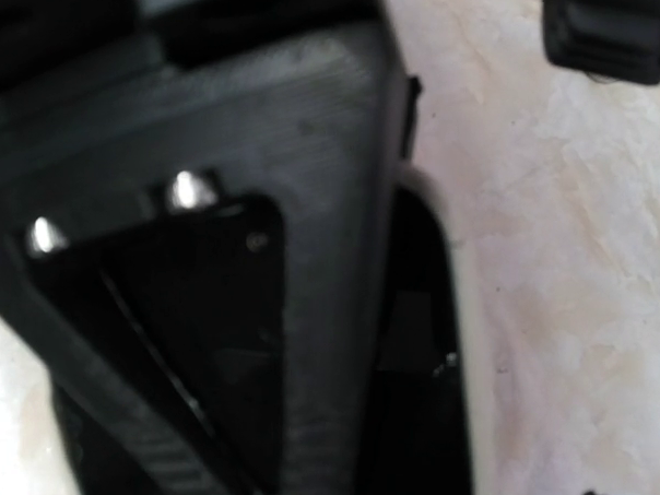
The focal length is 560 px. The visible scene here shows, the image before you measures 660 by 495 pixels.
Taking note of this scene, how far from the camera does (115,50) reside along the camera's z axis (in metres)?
0.054

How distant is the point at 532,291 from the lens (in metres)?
0.249

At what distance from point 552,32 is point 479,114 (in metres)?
0.204

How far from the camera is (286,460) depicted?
0.239 ft

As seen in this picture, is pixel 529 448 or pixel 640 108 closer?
pixel 529 448

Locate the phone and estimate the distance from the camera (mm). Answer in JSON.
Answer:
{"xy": [413, 356], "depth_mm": 76}

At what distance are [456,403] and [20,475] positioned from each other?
18.4 centimetres

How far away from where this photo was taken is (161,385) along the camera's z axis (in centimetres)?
7.8

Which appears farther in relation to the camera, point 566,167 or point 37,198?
point 566,167

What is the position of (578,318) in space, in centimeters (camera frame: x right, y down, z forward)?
(11.8, 3.4, 25.0)

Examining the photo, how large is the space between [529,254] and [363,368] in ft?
0.685

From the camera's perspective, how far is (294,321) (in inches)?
2.52

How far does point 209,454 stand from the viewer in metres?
0.078

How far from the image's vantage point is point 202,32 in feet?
0.153

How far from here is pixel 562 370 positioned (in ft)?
0.789

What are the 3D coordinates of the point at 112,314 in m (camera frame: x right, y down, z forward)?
(-0.032, 0.010, 0.078)

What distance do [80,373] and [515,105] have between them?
26.4 centimetres

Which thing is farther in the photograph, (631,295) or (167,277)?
(631,295)
